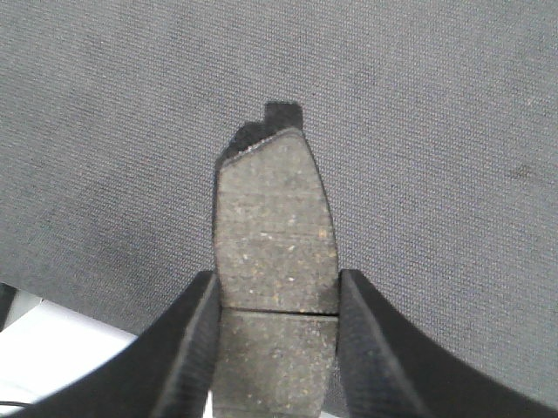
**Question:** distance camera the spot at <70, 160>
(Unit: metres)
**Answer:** Approximately 0.269 metres.

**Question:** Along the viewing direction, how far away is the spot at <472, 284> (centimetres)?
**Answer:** I'd say 24.0 centimetres.

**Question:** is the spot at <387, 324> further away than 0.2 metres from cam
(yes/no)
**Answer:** no

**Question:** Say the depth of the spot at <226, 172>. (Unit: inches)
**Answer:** 4.1 inches or so.

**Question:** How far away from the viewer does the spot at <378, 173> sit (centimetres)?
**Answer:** About 24.9 centimetres from the camera.

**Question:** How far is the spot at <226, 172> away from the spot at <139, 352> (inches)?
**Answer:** Roughly 1.8 inches.

